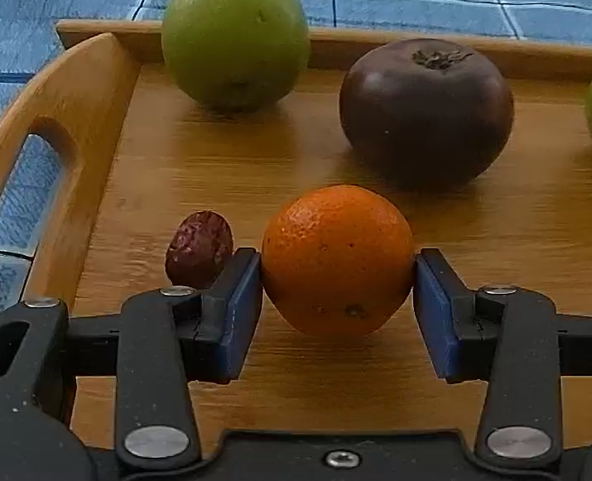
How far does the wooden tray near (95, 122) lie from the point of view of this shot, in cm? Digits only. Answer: 23.3
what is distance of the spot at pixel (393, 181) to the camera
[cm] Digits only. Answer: 22.6
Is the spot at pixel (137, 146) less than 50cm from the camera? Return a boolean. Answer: True
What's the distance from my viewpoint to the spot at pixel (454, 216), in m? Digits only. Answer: 0.223
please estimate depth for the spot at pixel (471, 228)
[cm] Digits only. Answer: 21.9
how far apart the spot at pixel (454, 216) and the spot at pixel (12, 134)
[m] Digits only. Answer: 0.159
